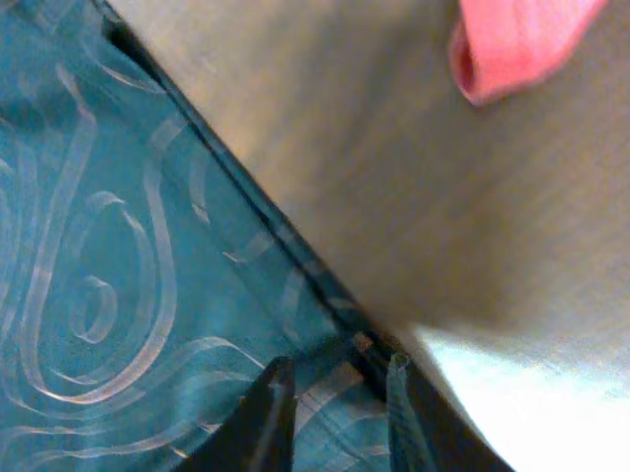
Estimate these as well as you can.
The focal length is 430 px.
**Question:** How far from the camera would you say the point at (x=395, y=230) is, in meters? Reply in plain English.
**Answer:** The distance from the camera to the point at (x=395, y=230) is 0.129 m.

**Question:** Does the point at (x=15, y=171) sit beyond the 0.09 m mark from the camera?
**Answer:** Yep.

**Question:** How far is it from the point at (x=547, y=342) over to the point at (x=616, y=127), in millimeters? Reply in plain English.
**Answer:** The straight-line distance between the point at (x=547, y=342) and the point at (x=616, y=127) is 61 mm.

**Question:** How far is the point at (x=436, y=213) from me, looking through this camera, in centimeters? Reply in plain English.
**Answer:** Seen from the camera, the point at (x=436, y=213) lies at a depth of 12.5 cm.

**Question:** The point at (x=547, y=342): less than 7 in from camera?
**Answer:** Yep.

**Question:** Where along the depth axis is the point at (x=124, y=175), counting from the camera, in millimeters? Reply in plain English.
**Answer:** The estimated depth of the point at (x=124, y=175) from the camera is 165 mm.

